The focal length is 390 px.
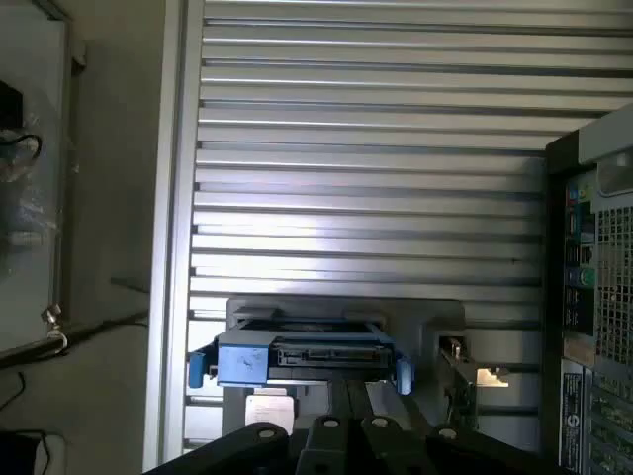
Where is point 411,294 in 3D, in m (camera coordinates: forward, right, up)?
(0.360, 0.089, -0.048)

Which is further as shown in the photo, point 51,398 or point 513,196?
point 51,398

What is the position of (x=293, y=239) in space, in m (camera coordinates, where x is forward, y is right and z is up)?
(0.365, -0.021, 0.002)

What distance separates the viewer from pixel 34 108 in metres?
1.062

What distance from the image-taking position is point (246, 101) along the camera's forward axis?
0.373 meters

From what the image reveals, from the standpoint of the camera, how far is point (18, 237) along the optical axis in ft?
3.491

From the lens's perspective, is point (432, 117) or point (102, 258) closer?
point (432, 117)

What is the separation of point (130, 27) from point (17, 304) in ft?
3.015

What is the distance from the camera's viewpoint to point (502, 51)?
36.6 centimetres

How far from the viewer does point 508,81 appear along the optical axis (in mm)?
365

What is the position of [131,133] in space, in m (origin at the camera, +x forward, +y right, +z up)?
(1.232, -0.588, 0.347)

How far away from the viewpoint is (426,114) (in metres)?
0.366

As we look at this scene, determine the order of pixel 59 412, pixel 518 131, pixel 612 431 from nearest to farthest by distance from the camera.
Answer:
1. pixel 612 431
2. pixel 518 131
3. pixel 59 412

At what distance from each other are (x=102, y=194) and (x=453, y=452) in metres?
1.344

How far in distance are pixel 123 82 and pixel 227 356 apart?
1.322 m

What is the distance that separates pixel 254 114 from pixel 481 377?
292mm

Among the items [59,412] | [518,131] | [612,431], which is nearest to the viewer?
[612,431]

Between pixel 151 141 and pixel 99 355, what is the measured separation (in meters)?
0.688

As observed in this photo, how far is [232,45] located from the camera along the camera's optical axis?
376 mm

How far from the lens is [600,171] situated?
0.300 meters

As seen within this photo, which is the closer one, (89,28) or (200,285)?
(200,285)

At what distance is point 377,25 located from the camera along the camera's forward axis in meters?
0.371

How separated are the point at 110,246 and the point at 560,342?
48.21 inches
